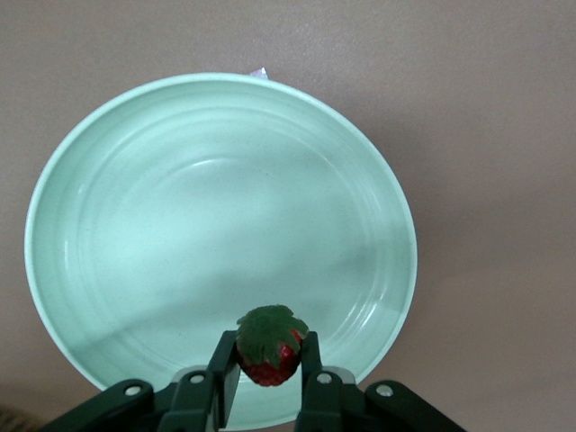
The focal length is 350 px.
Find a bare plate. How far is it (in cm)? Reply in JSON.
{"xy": [180, 207], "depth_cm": 18.9}
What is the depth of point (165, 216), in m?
0.189
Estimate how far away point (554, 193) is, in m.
0.204
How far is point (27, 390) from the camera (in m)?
0.223
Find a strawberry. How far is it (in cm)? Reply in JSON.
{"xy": [270, 353], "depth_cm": 14.0}
